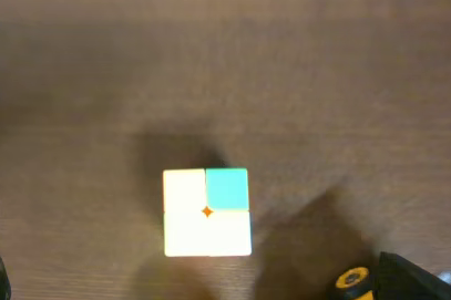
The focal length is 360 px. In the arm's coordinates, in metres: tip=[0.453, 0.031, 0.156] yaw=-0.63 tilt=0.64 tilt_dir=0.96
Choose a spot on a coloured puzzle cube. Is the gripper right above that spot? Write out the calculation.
Coloured puzzle cube: at (207, 211)
Going straight down, the gripper lands at: (184, 247)
Gap right in the image ≈ 0.014 m
Gap up in the image ≈ 0.020 m
Image right, in the arm's axes = (cos(yaw), sin(yaw)) = (cos(-0.63), sin(-0.63)) = (0.808, -0.589)
Image up, in the arm's axes = (-sin(yaw), cos(yaw)) = (0.589, 0.808)
Move = gap right · image right + gap up · image up = 0.014 · (0.808, -0.589) + 0.020 · (0.589, 0.808) = (0.023, 0.008) m
Goal = tip + move = (0.453, 0.031) + (0.023, 0.008) = (0.476, 0.039) m
Distance to move = √(0.023² + 0.008²) = 0.024 m
Lined up (within 0.02 m)? 0.024 ≥ 0.02, so no
